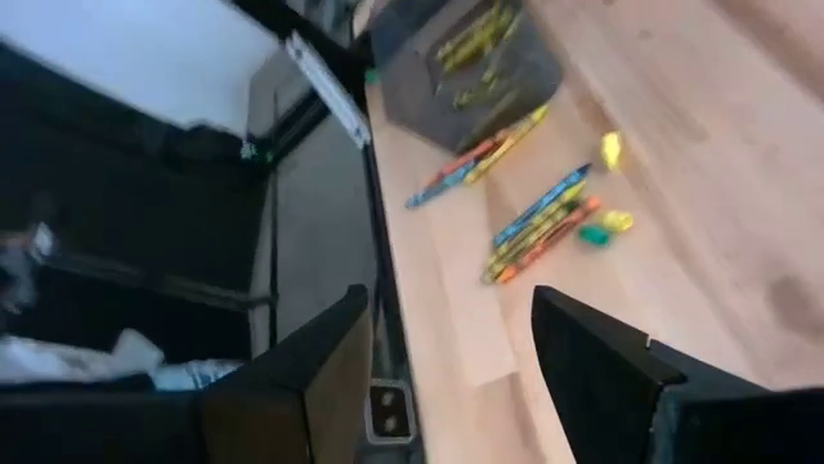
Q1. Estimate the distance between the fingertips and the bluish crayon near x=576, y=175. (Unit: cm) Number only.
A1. 23.3

